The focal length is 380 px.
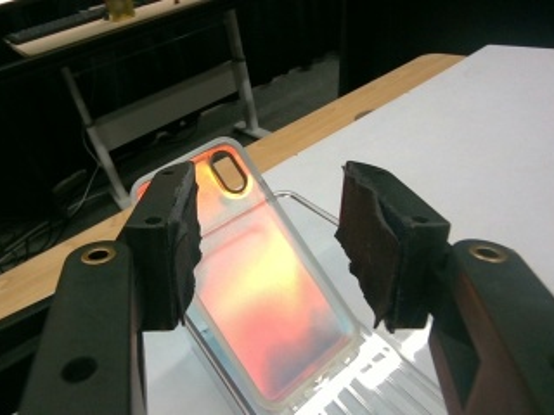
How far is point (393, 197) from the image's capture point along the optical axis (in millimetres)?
92

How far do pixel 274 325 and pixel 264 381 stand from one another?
0.098 feet

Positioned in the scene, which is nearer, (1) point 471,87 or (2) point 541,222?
(2) point 541,222

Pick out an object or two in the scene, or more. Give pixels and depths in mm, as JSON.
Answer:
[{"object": "case", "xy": [258, 286], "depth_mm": 214}]

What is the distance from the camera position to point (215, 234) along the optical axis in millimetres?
216

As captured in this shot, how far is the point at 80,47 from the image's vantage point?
84.4 cm

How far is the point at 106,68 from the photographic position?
1516 mm

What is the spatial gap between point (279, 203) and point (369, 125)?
26.3 cm

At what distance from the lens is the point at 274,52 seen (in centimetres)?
233.7

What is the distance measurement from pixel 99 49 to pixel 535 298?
1.017m

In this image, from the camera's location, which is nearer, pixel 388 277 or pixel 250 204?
pixel 388 277

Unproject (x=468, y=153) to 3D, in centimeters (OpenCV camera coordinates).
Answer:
(18.3, -5.3, 37.8)

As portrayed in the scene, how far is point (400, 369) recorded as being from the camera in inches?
8.48

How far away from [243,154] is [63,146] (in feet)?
4.908

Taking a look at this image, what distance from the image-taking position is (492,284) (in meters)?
0.069

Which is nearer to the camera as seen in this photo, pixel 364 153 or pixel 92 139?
pixel 364 153

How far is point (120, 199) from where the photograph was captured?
1569mm

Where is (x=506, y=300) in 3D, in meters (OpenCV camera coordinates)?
(0.037, 0.015, 0.065)
